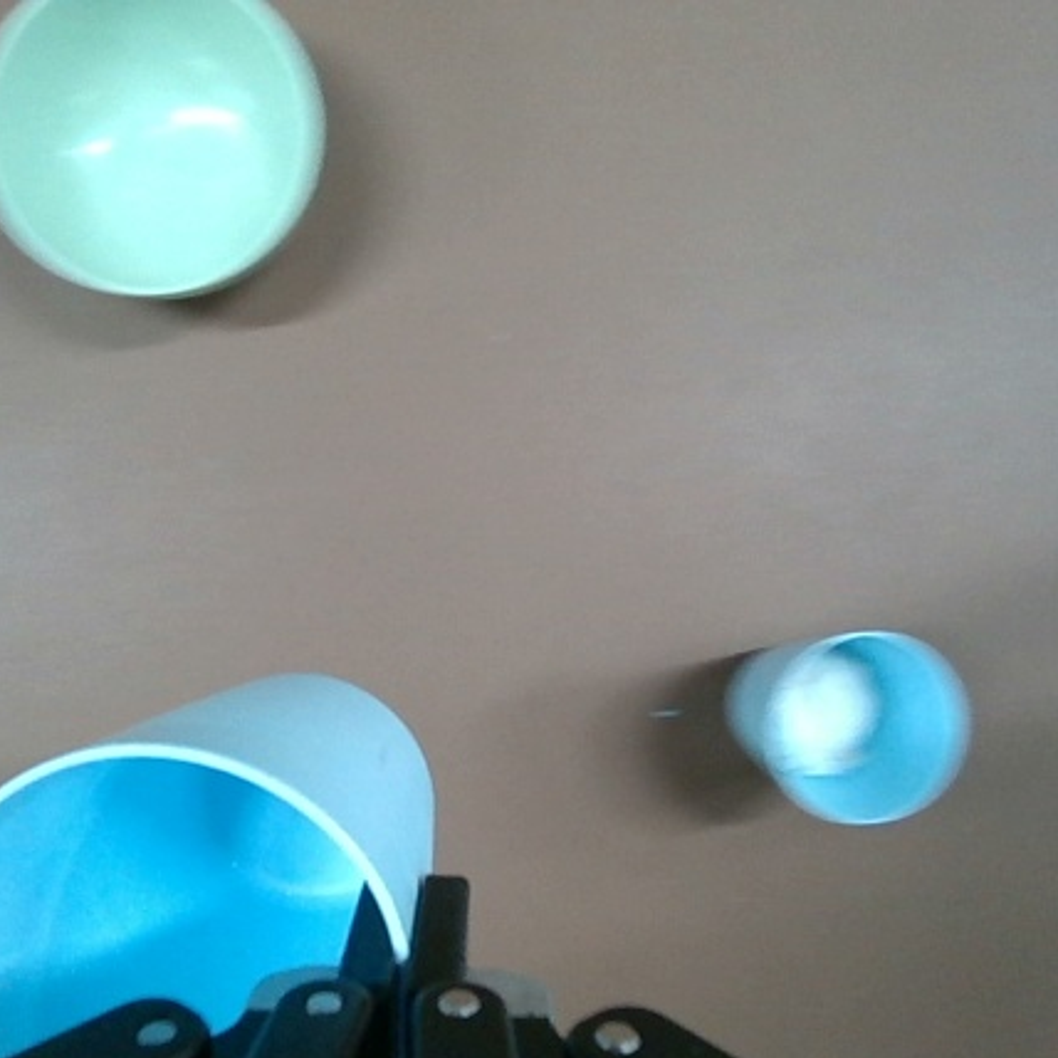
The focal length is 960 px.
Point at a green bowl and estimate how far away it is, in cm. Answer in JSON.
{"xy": [147, 134], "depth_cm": 42.3}
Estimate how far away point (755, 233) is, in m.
0.45
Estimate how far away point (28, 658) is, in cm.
43.9
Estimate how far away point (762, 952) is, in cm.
46.1
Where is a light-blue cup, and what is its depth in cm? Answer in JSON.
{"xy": [854, 723], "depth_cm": 43.0}
